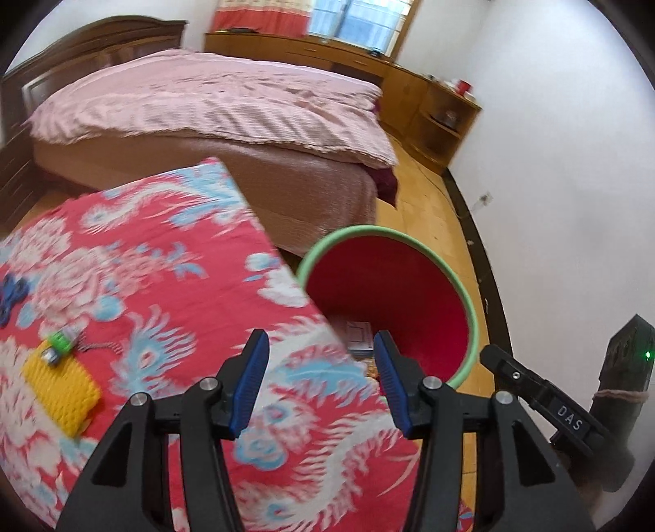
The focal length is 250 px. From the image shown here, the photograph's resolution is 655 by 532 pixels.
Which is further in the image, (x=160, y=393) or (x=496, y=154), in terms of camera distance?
(x=496, y=154)

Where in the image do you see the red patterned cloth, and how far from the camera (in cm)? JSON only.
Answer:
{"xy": [184, 266], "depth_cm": 21.3}

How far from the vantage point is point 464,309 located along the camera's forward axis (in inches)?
12.17

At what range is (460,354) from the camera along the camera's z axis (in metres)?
0.28

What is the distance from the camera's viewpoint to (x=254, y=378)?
94 millimetres

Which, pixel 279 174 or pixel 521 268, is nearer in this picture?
pixel 279 174

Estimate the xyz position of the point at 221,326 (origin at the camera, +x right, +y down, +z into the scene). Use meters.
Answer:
(-0.084, 0.045, 0.190)

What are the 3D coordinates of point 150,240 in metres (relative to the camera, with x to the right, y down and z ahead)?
(-0.183, -0.032, 0.218)

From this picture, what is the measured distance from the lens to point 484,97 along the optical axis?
146.4 centimetres

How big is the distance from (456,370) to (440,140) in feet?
8.04

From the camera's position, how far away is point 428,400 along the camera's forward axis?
0.07 m

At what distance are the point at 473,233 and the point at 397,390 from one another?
167.0cm

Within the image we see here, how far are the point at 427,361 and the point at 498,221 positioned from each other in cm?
127.3

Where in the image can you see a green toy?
[62, 342]

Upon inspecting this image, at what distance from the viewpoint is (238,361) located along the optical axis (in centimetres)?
9.1

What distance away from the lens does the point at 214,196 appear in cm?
28.4

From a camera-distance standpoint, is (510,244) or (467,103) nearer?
(510,244)

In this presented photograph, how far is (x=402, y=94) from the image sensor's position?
81.84 inches

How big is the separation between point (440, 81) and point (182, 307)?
3.26 m
